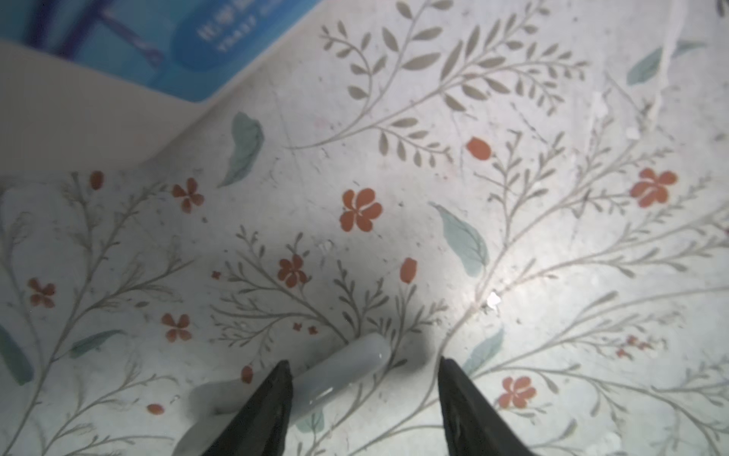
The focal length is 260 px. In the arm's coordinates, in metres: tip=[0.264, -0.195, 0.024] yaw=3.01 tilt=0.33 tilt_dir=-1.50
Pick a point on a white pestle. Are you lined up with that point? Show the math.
White pestle: at (343, 371)
Where the gripper would land: (364, 355)
Error right in the image ≈ -0.009 m
Error up in the image ≈ -0.006 m
Image right, in the arm's axes = (cos(yaw), sin(yaw)) = (cos(3.01), sin(3.01)) = (-0.991, 0.131)
Image up, in the arm's axes = (-sin(yaw), cos(yaw)) = (-0.131, -0.991)
Move = error right × image right + error up × image up = -0.009 × (-0.991, 0.131) + (-0.006) × (-0.131, -0.991) = (0.010, 0.005) m
Target = tip + move = (0.264, -0.195) + (0.010, 0.005) = (0.274, -0.190) m
Distance to move = √(0.010² + 0.005²) = 0.011 m
Lined up (within 0.02 m)? 0.011 < 0.02, so yes
